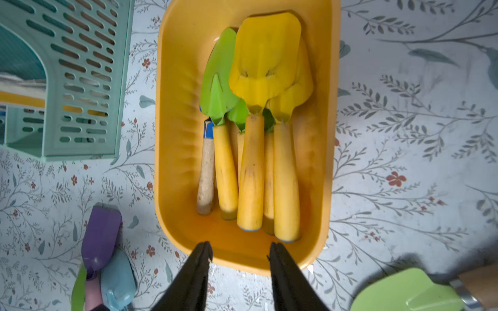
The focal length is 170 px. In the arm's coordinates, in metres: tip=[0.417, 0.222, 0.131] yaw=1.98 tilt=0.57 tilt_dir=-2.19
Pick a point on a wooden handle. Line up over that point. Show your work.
Wooden handle: at (286, 190)
Going straight down, the gripper lands at: (270, 205)
Gap right in the image ≈ 0.019 m
Gap up in the image ≈ 0.020 m
Image right, in the arm's axes = (cos(yaw), sin(yaw)) = (cos(1.98), sin(1.98)) = (-0.398, 0.917)
Image up, in the arm's axes = (-sin(yaw), cos(yaw)) = (-0.917, -0.398)
Move = gap right * image right + gap up * image up = 0.019 * (-0.398, 0.917) + 0.020 * (-0.917, -0.398) = (-0.026, 0.009) m
Goal = tip + move = (0.417, 0.222) + (-0.026, 0.009) = (0.391, 0.231) m
Length of the move = sqrt((-0.026)^2 + 0.009^2) = 0.028 m
Lined up already (within 0.02 m)? 0.028 >= 0.02, so no
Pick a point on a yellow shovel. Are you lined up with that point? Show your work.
Yellow shovel: at (267, 41)
Going straight down, the gripper lands at: (270, 205)
Gap right in the image ≈ 0.000 m
Gap up in the image ≈ 0.149 m
Image right, in the arm's axes = (cos(yaw), sin(yaw)) = (cos(1.98), sin(1.98)) = (-0.398, 0.917)
Image up, in the arm's axes = (-sin(yaw), cos(yaw)) = (-0.917, -0.398)
Move = gap right * image right + gap up * image up = 0.000 * (-0.398, 0.917) + 0.149 * (-0.917, -0.398) = (-0.137, -0.059) m
Goal = tip + move = (0.417, 0.222) + (-0.137, -0.059) = (0.280, 0.163) m
Length of the move = sqrt((-0.137)^2 + (-0.059)^2) = 0.149 m
Lined up (within 0.02 m)? 0.149 >= 0.02, so no
